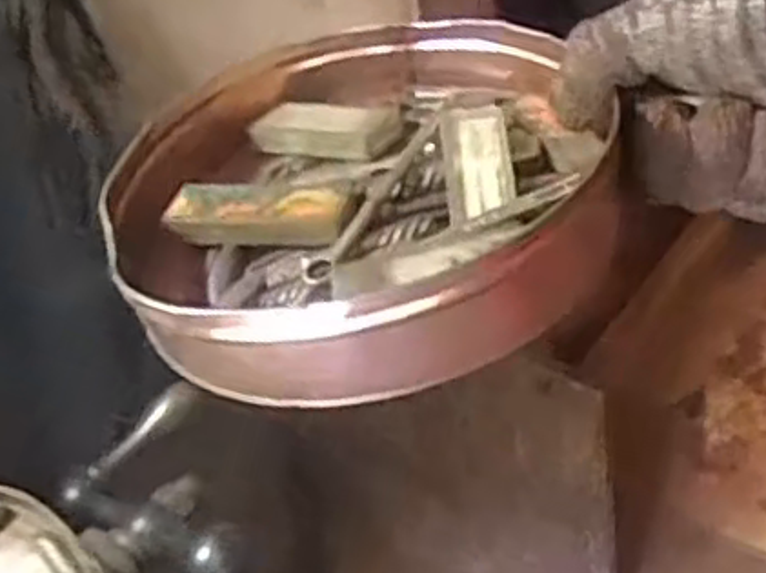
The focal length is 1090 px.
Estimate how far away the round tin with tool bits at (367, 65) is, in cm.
44.7
